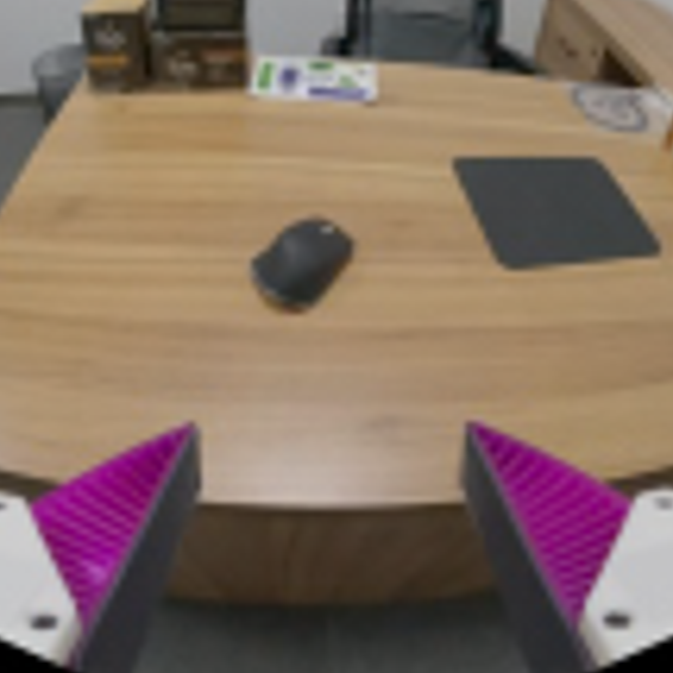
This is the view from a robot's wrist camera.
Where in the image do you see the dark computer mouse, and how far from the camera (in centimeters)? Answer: <298, 261>, 52 centimeters
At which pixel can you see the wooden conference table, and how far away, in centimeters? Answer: <103, 317>, 51 centimeters
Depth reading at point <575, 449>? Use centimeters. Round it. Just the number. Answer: 47
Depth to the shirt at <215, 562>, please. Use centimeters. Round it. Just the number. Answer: No shirt in this image.
